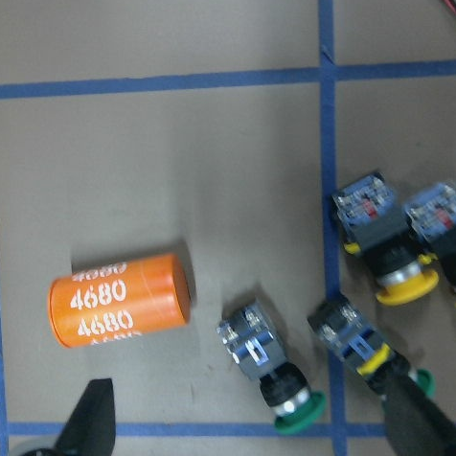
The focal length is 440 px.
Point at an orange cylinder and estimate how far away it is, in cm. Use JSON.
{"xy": [135, 298], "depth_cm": 25.9}
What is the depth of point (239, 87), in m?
0.29
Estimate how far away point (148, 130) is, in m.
0.30
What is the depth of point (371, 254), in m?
0.27
